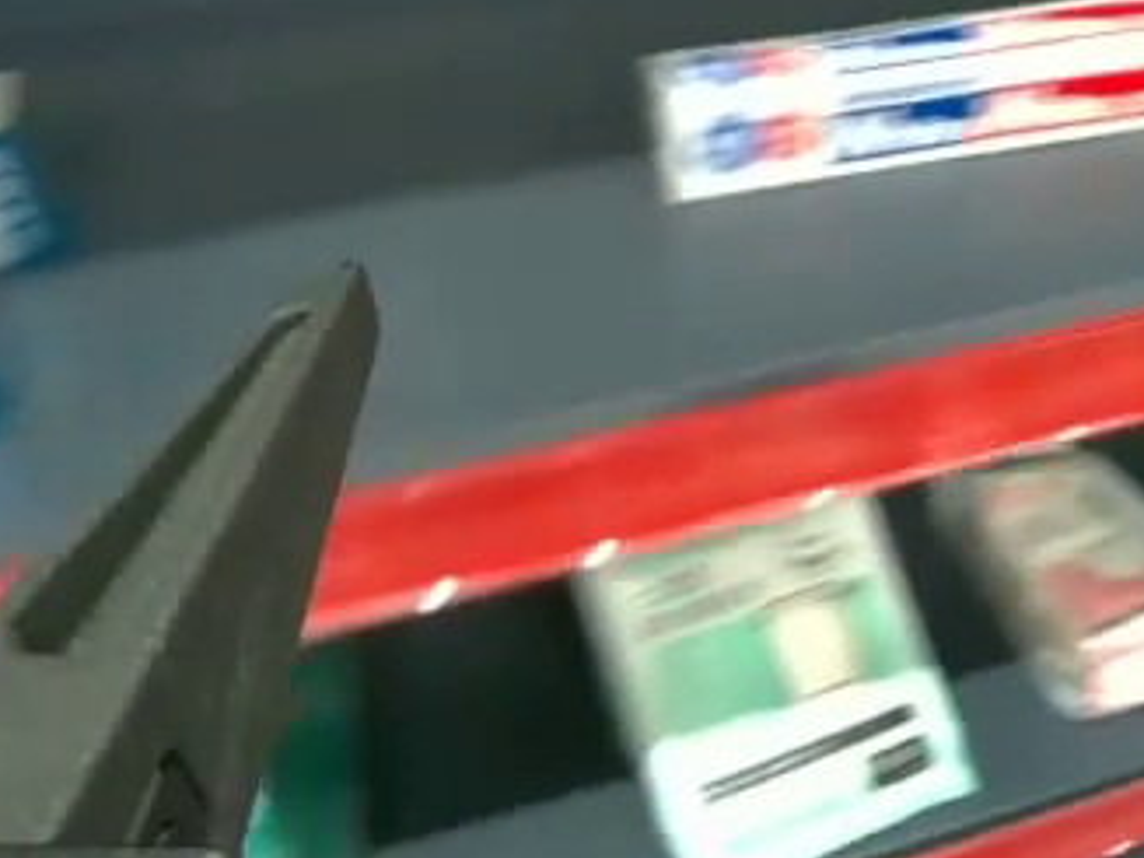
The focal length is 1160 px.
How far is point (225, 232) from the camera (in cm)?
41.1
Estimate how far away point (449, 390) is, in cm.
33.8
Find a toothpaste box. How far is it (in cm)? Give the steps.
Position in the image: (802, 110)
Edge pixels: (929, 21), (947, 157)
Apparent size = sqrt((947 - 929)^2 + (157 - 21)^2) = 137 px
Physical size: about 4.9 cm
Distance = focal length * physical size / apparent size = 1160 * 4.9 / 137 = 41.5 cm
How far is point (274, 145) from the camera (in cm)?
45.9
